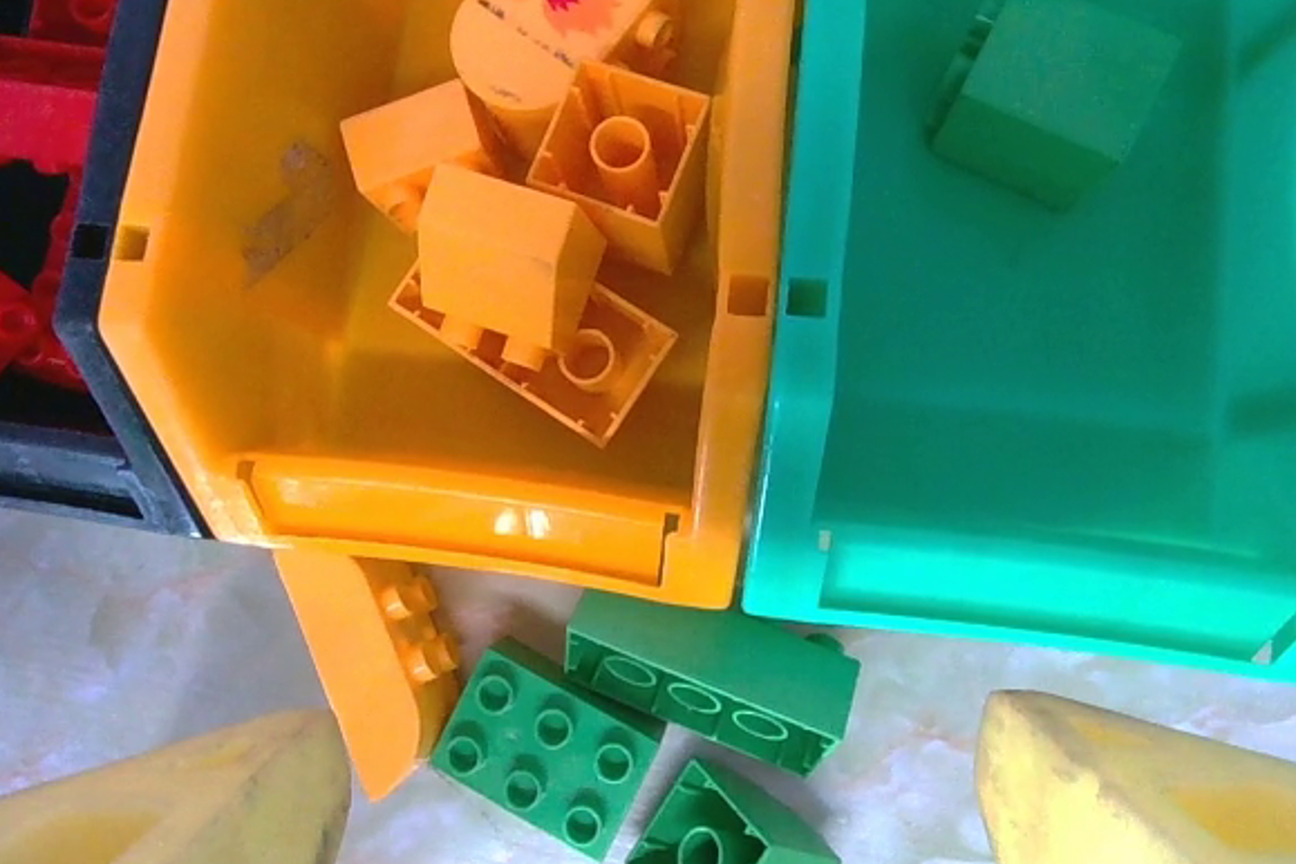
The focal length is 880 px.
- From the camera's view, which side of the green lego near (735, 679) should you push, left or right, to slide it toward the small red studded plastic brick near (3, 99)?
- right
- If the image were mirrored left-to-right, which side would the small red studded plastic brick near (3, 99) be on relative to the green lego near (735, 679), right or left?
- right
